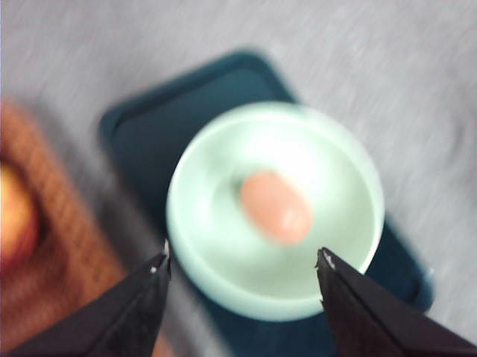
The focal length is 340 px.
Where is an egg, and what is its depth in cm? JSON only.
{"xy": [273, 204], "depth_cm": 26.8}
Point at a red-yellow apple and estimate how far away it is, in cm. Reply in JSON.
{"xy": [20, 223], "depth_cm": 19.9}
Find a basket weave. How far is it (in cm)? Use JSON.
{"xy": [70, 279], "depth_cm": 23.4}
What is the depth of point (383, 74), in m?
0.33
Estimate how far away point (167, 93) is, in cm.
29.2
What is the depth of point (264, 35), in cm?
32.7
